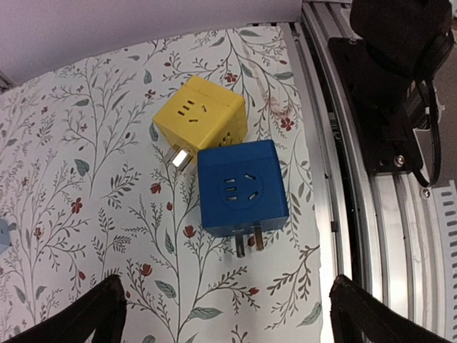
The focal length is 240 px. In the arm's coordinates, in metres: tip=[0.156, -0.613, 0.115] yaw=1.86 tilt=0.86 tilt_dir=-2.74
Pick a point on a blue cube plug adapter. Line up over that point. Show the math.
Blue cube plug adapter: at (241, 188)
Spot straight below the gripper: (243, 282)
Gap right in the image ≈ 0.004 m
Gap up in the image ≈ 0.065 m
Image right, in the arm's axes = (cos(yaw), sin(yaw)) = (cos(1.86), sin(1.86)) = (-0.285, 0.958)
Image up, in the arm's axes = (-sin(yaw), cos(yaw)) = (-0.958, -0.285)
Move = gap right × image right + gap up × image up = 0.004 × (-0.285, 0.958) + 0.065 × (-0.958, -0.285) = (-0.063, -0.015) m
New position = tip + move = (0.156, -0.613) + (-0.063, -0.015) = (0.093, -0.628) m
Distance to move = √((-0.063)² + (-0.015)²) = 0.065 m
Already lined up (within 0.02 m)? 0.065 ≥ 0.02, so no
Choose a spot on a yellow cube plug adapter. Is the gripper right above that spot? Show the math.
Yellow cube plug adapter: at (202, 123)
Spot straight below the gripper: (243, 282)
Gap right in the image ≈ -0.026 m
Gap up in the image ≈ 0.119 m
Image right, in the arm's axes = (cos(yaw), sin(yaw)) = (cos(1.86), sin(1.86)) = (-0.285, 0.958)
Image up, in the arm's axes = (-sin(yaw), cos(yaw)) = (-0.958, -0.285)
Move = gap right × image right + gap up × image up = -0.026 × (-0.285, 0.958) + 0.119 × (-0.958, -0.285) = (-0.107, -0.059) m
New position = tip + move = (0.156, -0.613) + (-0.107, -0.059) = (0.049, -0.672) m
Distance to move = √((-0.107)² + (-0.059)²) = 0.122 m
Lined up (within 0.02 m)? 0.122 ≥ 0.02, so no
